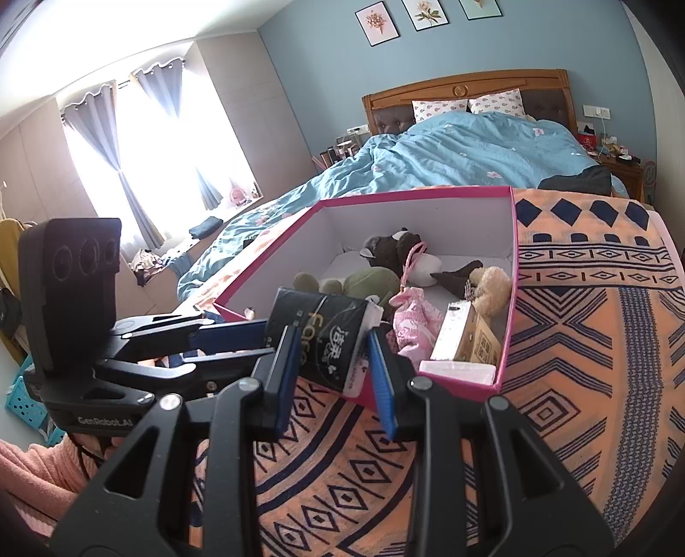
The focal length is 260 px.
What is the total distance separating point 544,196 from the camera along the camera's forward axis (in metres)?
0.33

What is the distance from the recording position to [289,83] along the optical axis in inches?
89.93

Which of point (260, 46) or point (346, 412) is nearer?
point (346, 412)

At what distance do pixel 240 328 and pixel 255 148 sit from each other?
2.53m

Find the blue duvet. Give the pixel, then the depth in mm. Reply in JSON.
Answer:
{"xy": [463, 154], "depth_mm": 993}

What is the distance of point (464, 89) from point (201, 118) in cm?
228.8

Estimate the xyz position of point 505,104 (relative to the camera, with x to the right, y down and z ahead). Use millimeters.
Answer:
(1109, -1048, 1159)

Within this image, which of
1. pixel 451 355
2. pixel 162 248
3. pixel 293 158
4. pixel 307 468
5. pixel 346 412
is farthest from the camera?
pixel 293 158

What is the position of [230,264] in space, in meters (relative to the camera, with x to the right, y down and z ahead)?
(-0.246, -0.010, 0.610)

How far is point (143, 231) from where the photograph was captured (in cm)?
183.6

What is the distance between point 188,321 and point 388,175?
1011 millimetres

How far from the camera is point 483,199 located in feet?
0.84

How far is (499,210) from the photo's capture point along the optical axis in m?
0.25

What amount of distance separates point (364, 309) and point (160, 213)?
2.46 meters

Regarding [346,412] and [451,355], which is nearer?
[451,355]

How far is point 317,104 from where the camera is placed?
2309 mm

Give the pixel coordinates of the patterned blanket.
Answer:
(578, 343)

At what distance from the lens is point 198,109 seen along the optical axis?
194.7 centimetres

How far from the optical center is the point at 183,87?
1.77 m
